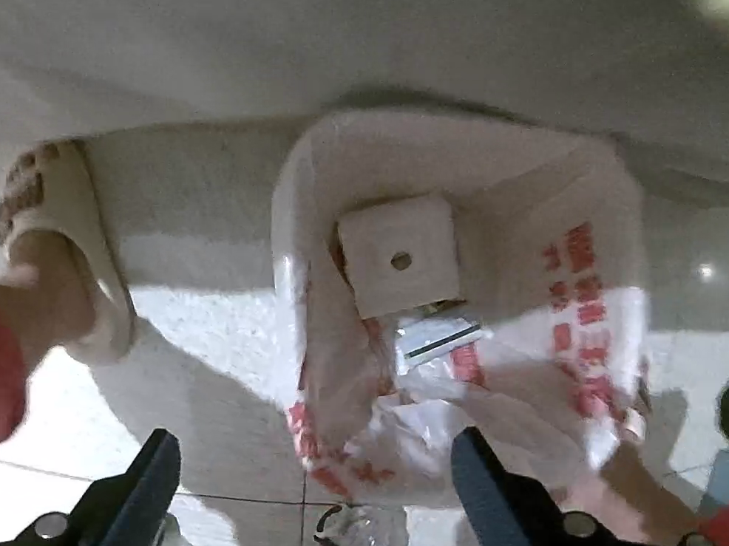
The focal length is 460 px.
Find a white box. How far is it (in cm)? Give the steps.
Pixel: (398, 248)
Endpoints: (345, 267), (454, 243)
Span in the image = sqrt((454 - 345)^2 + (267 - 243)^2) = 112 px
Real span ≈ 9.8 cm
Distance = focal length * real span / span in the image = 460 * 9.8 / 112 = 40.2 cm
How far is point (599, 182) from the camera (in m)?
0.242
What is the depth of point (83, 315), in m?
0.391
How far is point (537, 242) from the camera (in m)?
0.340
